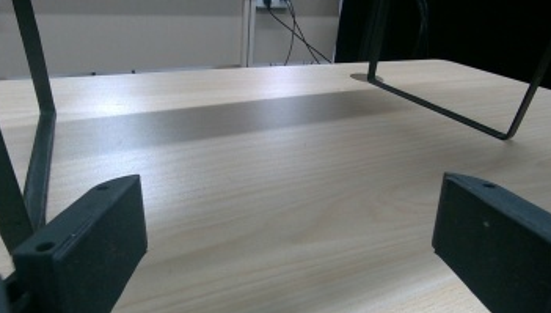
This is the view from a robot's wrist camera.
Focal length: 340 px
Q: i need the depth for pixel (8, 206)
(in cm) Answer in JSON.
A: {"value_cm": 18.0}
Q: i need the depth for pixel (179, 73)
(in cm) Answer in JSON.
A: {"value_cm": 57.5}
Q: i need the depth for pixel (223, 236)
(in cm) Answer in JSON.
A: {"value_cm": 23.5}
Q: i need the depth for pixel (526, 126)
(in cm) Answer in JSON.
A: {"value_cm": 46.9}
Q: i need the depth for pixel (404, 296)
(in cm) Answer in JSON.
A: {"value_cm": 20.2}
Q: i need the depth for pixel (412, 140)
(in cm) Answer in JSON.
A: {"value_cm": 40.2}
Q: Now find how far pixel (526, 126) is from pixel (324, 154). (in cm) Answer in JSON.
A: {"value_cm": 31.1}
